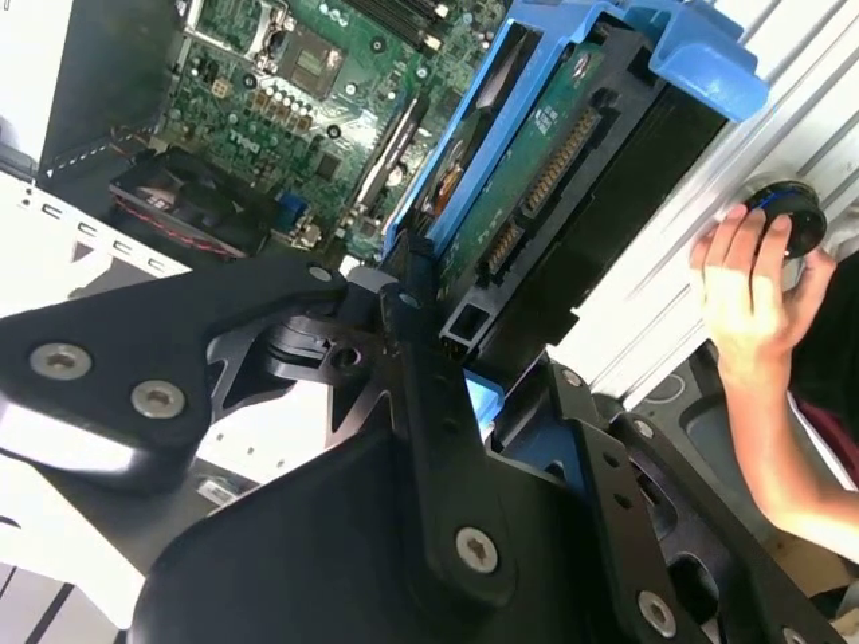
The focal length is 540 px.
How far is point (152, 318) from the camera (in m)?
0.078
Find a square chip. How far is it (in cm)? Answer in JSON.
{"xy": [312, 61], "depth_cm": 40.5}
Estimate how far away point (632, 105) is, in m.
0.096
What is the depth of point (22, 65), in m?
0.286
